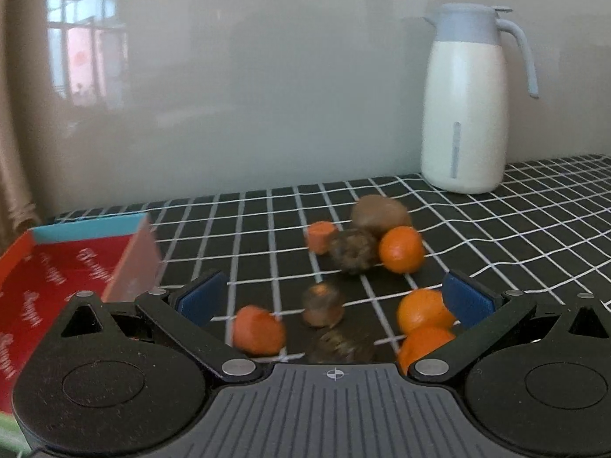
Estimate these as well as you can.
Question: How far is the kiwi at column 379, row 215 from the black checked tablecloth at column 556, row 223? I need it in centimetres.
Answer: 23.7 cm

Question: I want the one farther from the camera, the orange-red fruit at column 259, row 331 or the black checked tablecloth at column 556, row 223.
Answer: the black checked tablecloth

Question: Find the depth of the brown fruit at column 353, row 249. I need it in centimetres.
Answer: 28.3 cm

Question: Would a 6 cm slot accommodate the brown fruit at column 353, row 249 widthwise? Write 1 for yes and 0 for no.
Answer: 1

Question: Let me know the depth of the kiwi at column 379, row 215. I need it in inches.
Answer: 12.5 in

